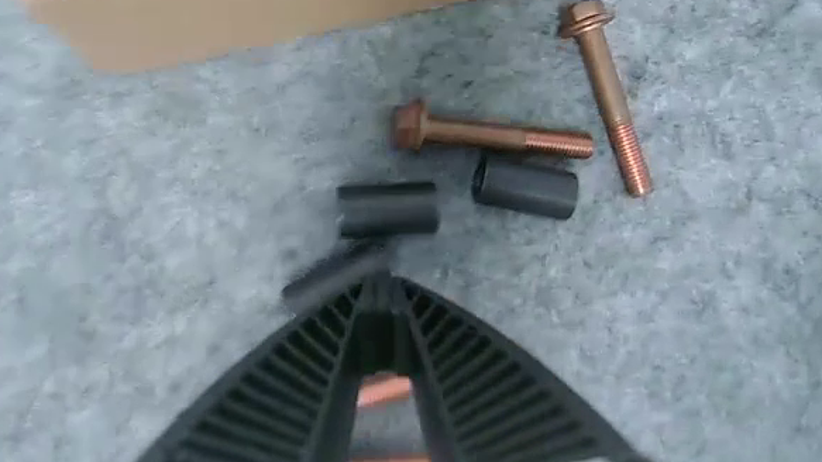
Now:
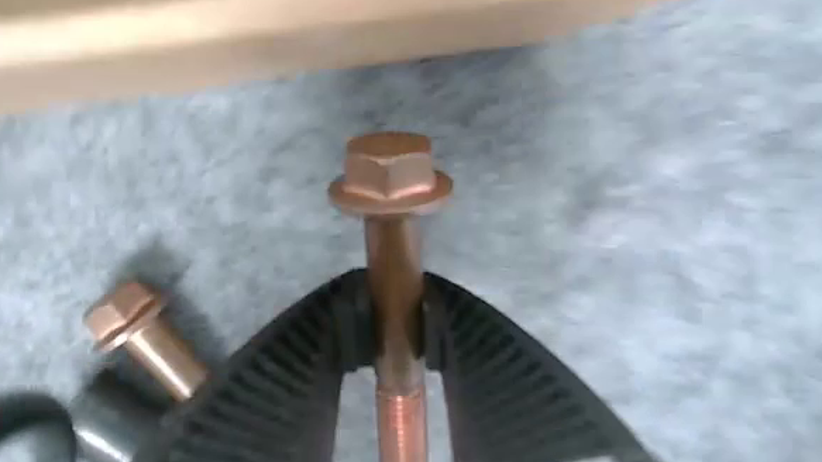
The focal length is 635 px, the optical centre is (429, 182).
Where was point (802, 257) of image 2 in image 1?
[801, 108]
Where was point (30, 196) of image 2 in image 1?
[276, 100]
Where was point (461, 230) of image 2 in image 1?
[553, 105]
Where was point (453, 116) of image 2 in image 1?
[536, 29]
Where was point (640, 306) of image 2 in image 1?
[689, 151]
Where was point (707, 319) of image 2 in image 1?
[739, 157]
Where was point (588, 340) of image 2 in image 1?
[655, 177]
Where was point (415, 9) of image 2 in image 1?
out of view
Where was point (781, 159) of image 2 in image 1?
[769, 41]
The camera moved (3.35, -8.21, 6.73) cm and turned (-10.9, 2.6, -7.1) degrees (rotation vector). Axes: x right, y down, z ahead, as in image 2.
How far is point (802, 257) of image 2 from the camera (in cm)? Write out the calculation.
In image 1: (801, 108)
Lens distortion: small
Without the rotation = (801, 108) rotated by (10.9, -2.6, 7.1) degrees = (789, 31)
Parallax in y = 31 - 257 = -226 px
Pixels from centre = 31 - 182 = -151 px
Depth = (focal length * move down - pixels from centre * move ahead) / parallax = (635 * (-8.21) - (-151) * 6.73) / (-226) = (-5213.35 - (-1016.23)) / (-226) = -4197.12 / (-226) = 18.6 cm
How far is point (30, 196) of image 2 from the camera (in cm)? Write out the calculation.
In image 1: (276, 100)
Lens distortion: small
Without the rotation = (276, 100) rotated by (10.9, -2.6, 7.1) degrees = (257, -51)
Parallax in y = -51 - 196 = -247 px
Pixels from centre = -51 - 182 = -233 px
Depth = (focal length * move down - pixels from centre * move ahead) / parallax = (635 * (-8.21) - (-233) * 6.73) / (-247) = (-5213.35 - (-1568.09)) / (-247) = -3645.26 / (-247) = 14.8 cm
